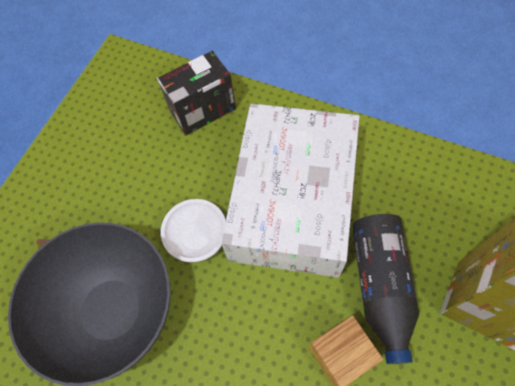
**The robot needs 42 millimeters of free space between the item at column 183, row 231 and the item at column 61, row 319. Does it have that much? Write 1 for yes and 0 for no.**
0

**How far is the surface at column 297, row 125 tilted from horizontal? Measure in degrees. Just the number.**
0

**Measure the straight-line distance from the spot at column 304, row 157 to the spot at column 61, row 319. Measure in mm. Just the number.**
375

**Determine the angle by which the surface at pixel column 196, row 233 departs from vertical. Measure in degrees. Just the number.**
90

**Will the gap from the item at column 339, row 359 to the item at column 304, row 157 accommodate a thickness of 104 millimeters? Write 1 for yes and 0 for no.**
0

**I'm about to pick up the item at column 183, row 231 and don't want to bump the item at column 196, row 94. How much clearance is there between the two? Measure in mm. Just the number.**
120

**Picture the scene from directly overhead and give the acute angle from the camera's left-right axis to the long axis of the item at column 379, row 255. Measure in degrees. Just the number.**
87

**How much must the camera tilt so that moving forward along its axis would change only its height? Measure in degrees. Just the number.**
25

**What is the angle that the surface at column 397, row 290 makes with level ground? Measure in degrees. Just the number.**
6

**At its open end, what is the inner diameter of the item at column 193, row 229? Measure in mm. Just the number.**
80

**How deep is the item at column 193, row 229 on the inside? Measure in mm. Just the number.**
22

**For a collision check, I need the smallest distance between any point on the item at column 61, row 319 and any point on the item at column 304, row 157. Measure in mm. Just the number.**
71

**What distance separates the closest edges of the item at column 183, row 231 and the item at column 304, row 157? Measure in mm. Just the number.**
6

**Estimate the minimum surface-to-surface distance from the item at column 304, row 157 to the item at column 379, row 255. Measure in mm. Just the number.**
8

